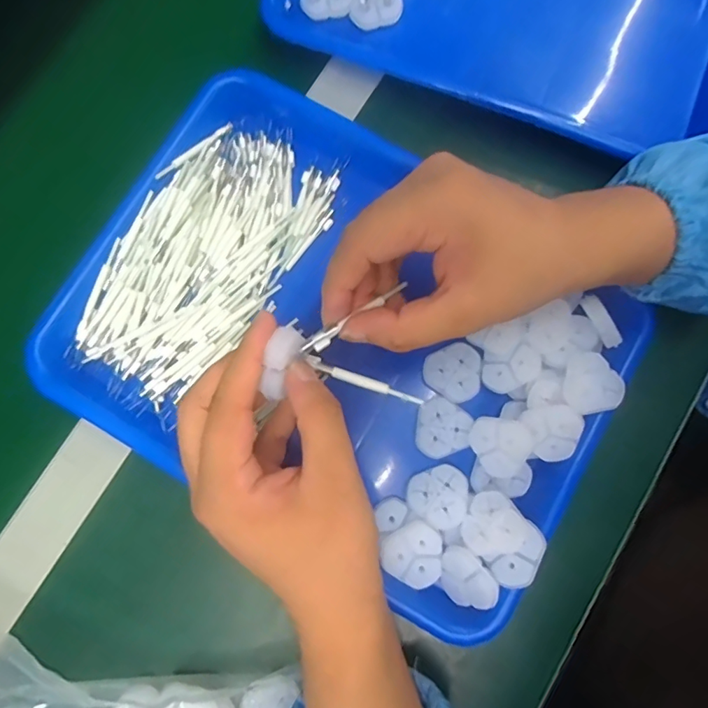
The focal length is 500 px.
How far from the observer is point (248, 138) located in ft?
1.146

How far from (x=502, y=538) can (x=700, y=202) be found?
207mm

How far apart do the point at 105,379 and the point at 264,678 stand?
0.207m

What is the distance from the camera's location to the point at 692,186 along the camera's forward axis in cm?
25.9

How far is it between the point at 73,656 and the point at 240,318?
23.6cm

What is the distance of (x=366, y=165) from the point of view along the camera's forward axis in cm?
33.5

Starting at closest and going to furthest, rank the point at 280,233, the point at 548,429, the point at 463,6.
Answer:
the point at 548,429, the point at 280,233, the point at 463,6

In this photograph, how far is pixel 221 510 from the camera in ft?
0.726

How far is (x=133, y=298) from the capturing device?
318 mm

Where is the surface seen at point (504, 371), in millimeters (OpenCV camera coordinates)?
(94, 11, 316)

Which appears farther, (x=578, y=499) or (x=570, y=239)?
(x=578, y=499)

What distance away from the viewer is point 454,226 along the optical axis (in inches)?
8.66

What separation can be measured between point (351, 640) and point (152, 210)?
10.75 inches

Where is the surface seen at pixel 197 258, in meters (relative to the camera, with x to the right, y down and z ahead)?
(-0.101, -0.062, 0.326)

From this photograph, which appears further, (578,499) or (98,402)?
(578,499)

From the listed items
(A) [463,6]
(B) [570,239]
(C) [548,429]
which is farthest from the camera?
(A) [463,6]

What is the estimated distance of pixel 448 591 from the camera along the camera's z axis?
0.304 metres

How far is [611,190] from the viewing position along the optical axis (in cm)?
28.0

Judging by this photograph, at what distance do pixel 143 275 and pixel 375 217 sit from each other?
170 mm

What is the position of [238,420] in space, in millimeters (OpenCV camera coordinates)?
(-52, 30, 225)

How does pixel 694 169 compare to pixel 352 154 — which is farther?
pixel 352 154

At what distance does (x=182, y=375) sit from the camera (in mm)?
317

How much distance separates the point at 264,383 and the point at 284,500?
56 millimetres
